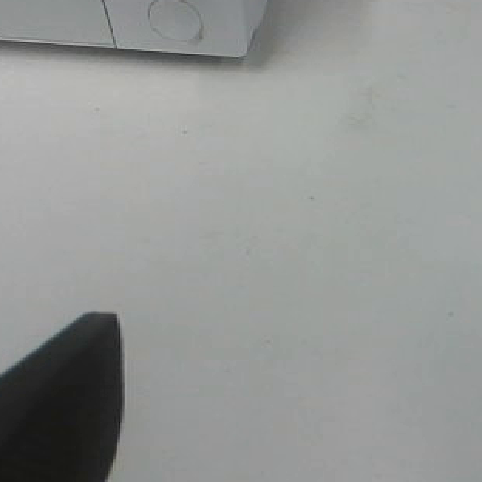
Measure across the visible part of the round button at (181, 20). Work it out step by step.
Real size ~ 3.5 cm
Endpoints: (148, 14), (201, 24)
Size in the image = sqrt((201 - 148)**2 + (24 - 14)**2) = 54 px
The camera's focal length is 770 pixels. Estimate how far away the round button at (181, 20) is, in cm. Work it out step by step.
Depth = focal length * real size / size in the image = 770 * 3.5 / 54 = 49.9 cm
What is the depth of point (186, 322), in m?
0.40
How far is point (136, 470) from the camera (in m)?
0.35
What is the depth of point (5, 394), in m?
0.09
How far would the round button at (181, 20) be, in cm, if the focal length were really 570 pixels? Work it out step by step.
Depth = focal length * real size / size in the image = 570 * 3.5 / 54 = 36.9 cm
